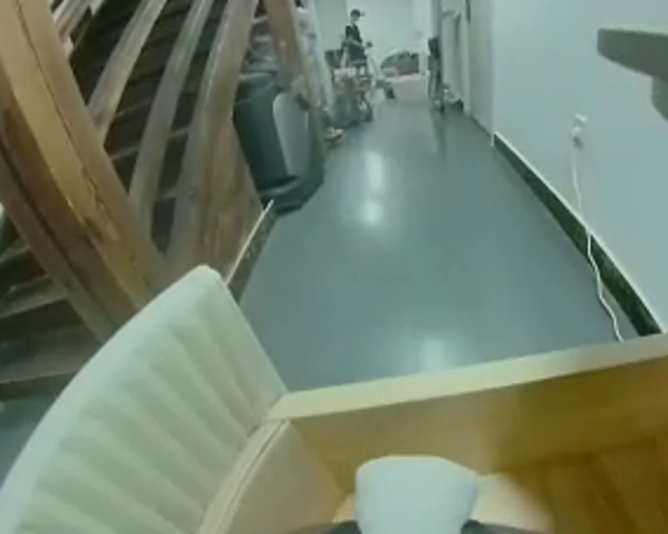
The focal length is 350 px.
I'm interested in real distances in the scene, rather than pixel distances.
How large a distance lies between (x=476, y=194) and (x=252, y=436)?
1.886 meters

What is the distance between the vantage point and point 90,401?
102 mm

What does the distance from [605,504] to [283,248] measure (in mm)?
1578

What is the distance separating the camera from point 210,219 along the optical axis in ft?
4.233

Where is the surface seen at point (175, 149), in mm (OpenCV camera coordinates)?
(-563, -424, 1272)

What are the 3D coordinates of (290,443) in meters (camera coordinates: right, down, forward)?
(-0.023, 0.082, 0.158)

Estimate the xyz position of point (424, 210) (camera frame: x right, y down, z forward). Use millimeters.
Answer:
(435, -286, 1737)

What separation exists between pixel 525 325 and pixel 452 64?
10.567 ft

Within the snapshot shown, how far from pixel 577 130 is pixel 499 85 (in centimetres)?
118.8

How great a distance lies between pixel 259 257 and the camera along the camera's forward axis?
1.630 m

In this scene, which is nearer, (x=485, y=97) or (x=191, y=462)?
(x=191, y=462)

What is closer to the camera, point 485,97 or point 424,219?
point 424,219

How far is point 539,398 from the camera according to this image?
14.1 centimetres

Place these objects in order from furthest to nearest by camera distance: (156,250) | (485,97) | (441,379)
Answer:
1. (485,97)
2. (156,250)
3. (441,379)

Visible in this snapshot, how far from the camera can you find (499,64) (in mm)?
2052

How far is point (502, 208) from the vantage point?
5.365 feet

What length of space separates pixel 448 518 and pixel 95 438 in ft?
0.366

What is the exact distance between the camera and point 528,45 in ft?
5.039

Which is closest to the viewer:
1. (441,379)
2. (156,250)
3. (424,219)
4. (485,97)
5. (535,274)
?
(441,379)

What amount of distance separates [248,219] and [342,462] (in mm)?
1518

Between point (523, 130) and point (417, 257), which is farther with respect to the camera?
point (523, 130)

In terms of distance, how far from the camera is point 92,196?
0.623m

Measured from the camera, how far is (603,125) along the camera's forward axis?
97.9 centimetres
